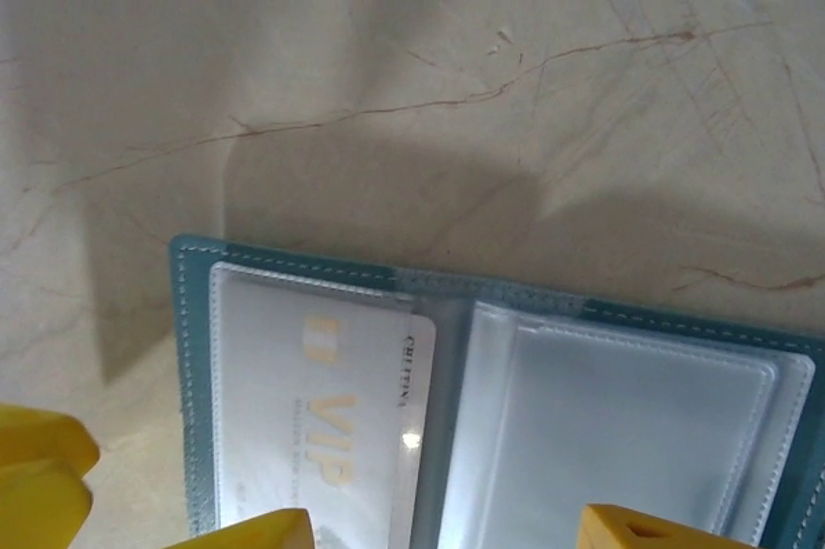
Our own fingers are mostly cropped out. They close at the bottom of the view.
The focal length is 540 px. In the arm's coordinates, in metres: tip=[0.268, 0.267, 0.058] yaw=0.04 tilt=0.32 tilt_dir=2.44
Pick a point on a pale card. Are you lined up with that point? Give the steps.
Pale card: at (324, 455)
Going straight down, the gripper lands at: (479, 447)
Offset right in the picture ≈ -0.040 m
Offset up in the picture ≈ -0.006 m
Picture right, in the arm's axes = (cos(yaw), sin(yaw)) = (cos(0.04), sin(0.04)) = (0.999, 0.040)
Picture up, in the arm's axes = (-sin(yaw), cos(yaw)) = (-0.040, 0.999)
Move = offset right × picture right + offset up × picture up = -0.040 × (0.999, 0.040) + (-0.006) × (-0.040, 0.999) = (-0.040, -0.008) m
New position = tip + move = (0.268, 0.267) + (-0.040, -0.008) = (0.228, 0.259) m
Length of the move = √((-0.040)² + (-0.008)²) = 0.041 m
Lined up (within 0.02 m)? 0.041 ≥ 0.02, so no
